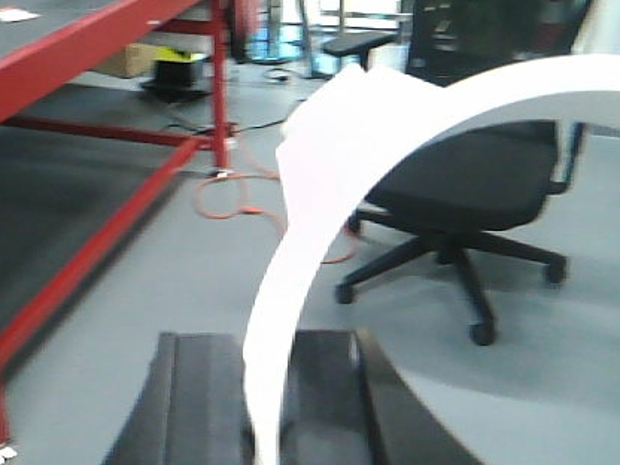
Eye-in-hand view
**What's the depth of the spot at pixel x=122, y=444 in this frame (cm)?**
8.5 cm

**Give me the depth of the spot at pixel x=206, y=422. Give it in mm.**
89 mm

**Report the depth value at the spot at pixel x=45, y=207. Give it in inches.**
94.3 in

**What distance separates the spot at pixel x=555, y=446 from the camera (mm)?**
1586 mm

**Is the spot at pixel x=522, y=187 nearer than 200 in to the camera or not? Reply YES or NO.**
YES

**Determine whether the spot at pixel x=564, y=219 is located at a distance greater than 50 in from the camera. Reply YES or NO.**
YES

